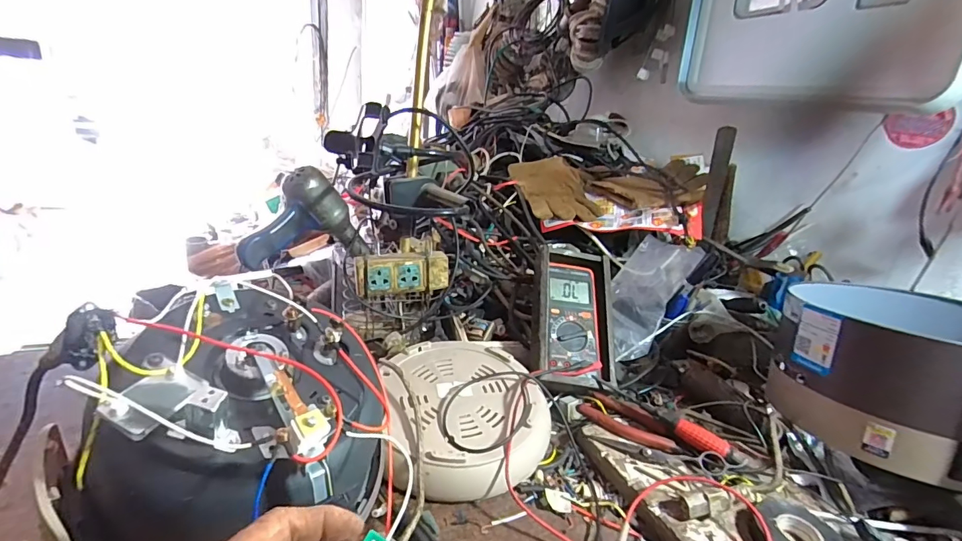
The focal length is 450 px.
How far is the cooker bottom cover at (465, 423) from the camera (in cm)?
53.2
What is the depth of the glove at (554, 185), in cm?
94.0
